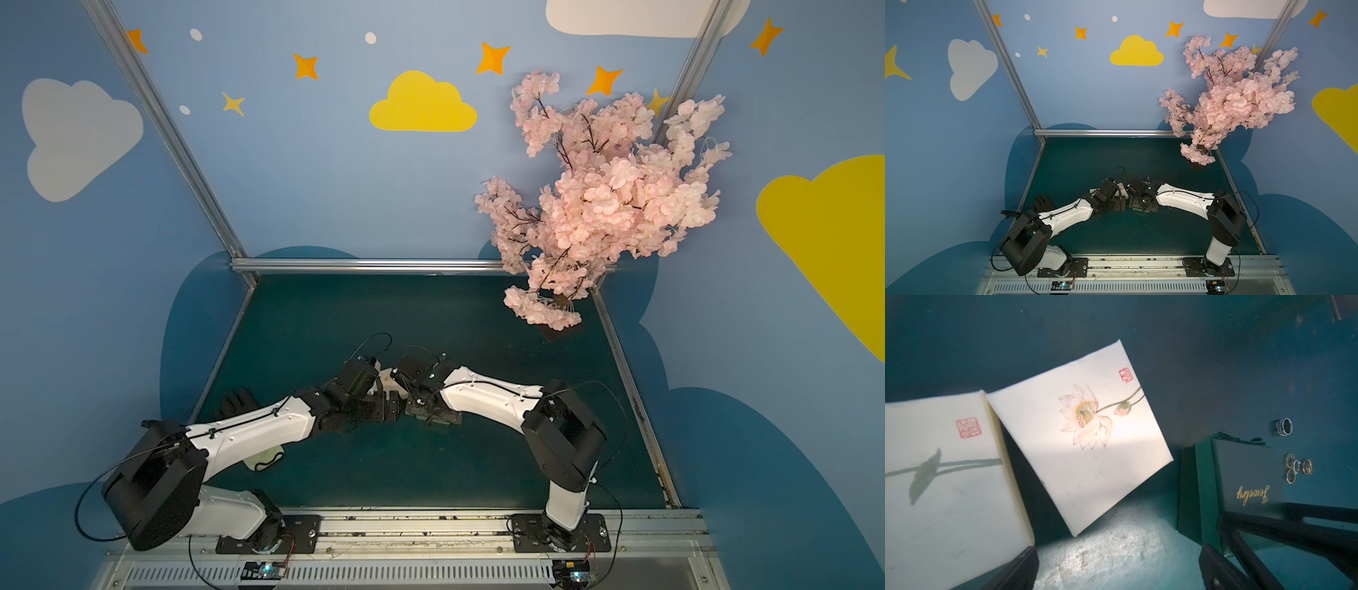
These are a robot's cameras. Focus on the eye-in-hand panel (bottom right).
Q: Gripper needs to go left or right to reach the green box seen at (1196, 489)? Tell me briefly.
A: To line up with the green box seen at (1196, 489), the gripper must shift right.
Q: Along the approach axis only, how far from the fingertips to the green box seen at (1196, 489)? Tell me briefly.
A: The approach-axis offset between the TCP and the green box seen at (1196, 489) is 5.5 centimeters.
